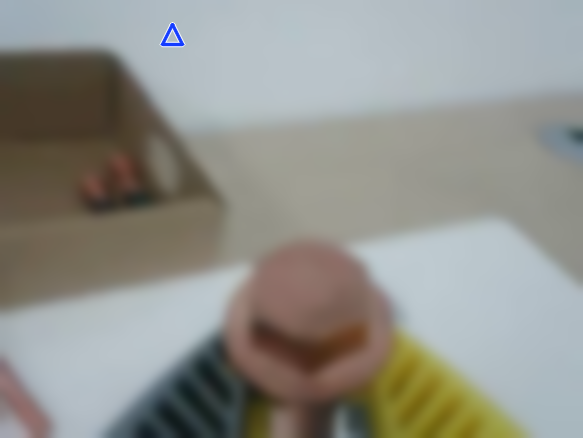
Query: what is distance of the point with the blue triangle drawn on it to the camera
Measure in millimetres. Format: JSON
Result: {"estimate_mm": 397}
